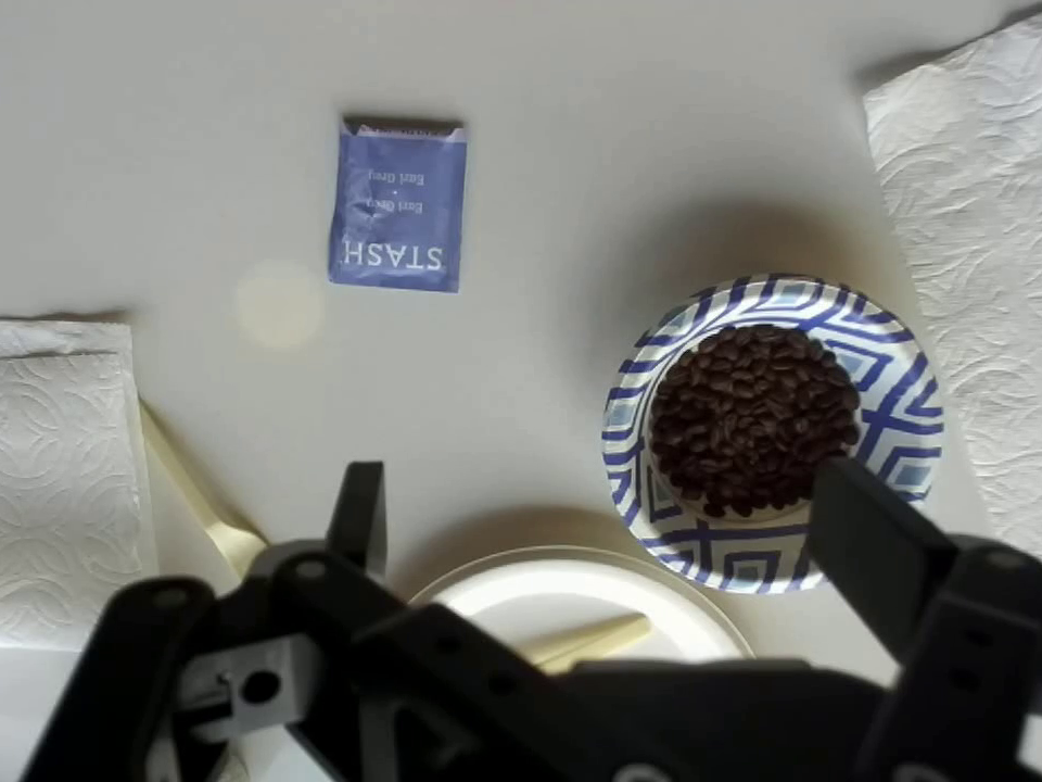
(1) 5.3 inches wide hole, the blue tea packet near <399, 205> pass or not
Solution: Yes.
(2) Can you tell how far the blue tea packet near <399, 205> is from the camera (inches)? Just the number.
Solution: 15.2
